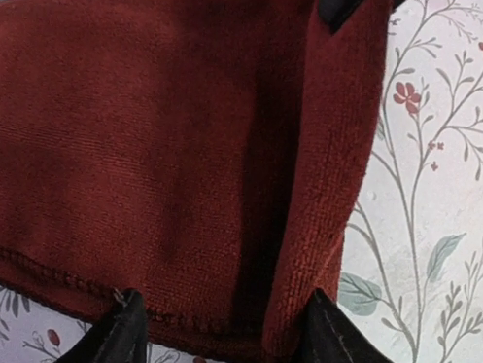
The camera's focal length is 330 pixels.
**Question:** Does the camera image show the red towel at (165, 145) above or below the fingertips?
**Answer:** above

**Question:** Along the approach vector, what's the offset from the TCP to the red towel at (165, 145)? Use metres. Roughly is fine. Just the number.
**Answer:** 0.05

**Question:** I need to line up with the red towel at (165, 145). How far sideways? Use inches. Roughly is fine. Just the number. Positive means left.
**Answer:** +1

